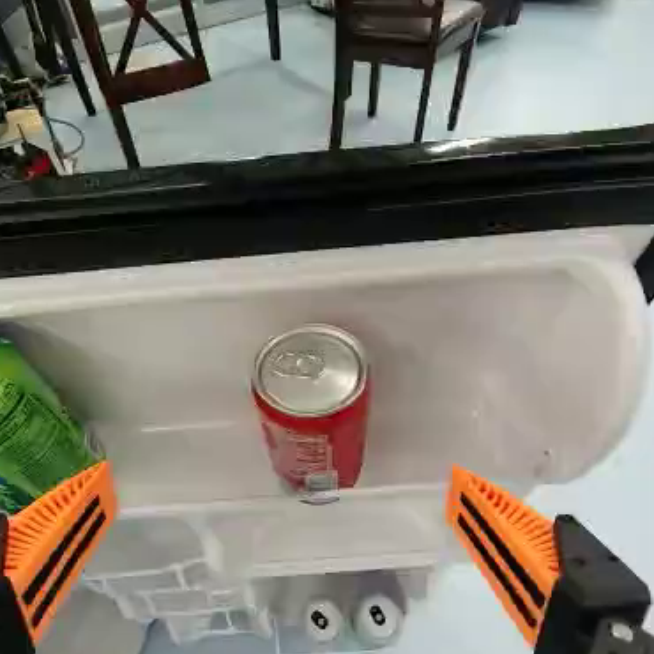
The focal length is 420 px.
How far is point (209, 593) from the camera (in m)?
0.457
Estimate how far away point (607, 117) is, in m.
1.816
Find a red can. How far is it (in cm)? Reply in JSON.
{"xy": [311, 418], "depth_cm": 18.2}
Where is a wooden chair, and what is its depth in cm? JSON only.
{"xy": [407, 16], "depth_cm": 135.4}
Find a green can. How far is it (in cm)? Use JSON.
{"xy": [16, 428], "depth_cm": 19.9}
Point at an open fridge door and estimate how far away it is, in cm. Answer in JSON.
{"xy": [287, 204], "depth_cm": 16.3}
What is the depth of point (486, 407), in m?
0.266
